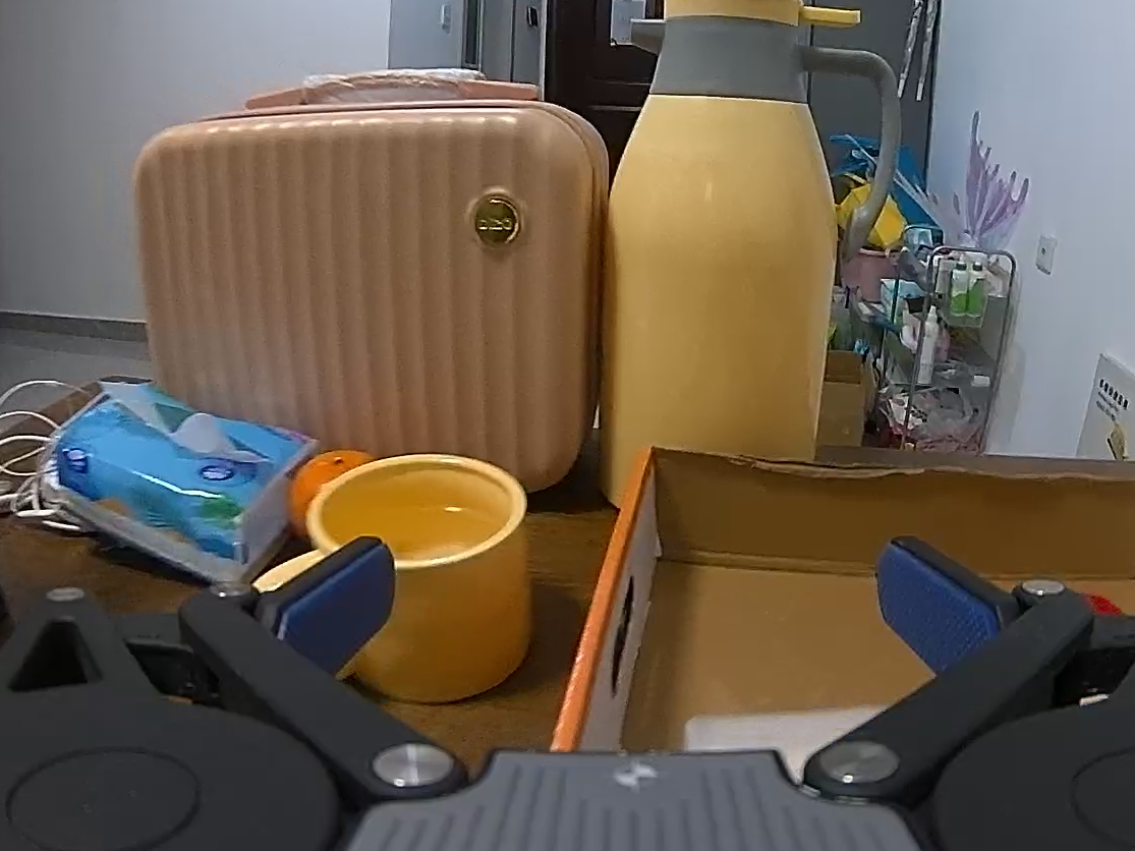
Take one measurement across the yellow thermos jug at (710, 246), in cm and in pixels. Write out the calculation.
Actual size ≈ 13.5 cm
Edges: (608, 233), (838, 264)
Size in the image = √((838 - 608)² + (264 - 233)²) = 232 px
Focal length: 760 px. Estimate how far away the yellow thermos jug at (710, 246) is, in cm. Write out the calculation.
Distance = focal length · actual size / size in the image = 760 · 13.5 / 232 = 44.2 cm
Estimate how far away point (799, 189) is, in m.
0.41
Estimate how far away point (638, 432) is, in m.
0.44
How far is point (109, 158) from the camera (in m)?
2.60
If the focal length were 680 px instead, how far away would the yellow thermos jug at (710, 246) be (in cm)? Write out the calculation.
Distance = focal length · actual size / size in the image = 680 · 13.5 / 232 = 39.6 cm
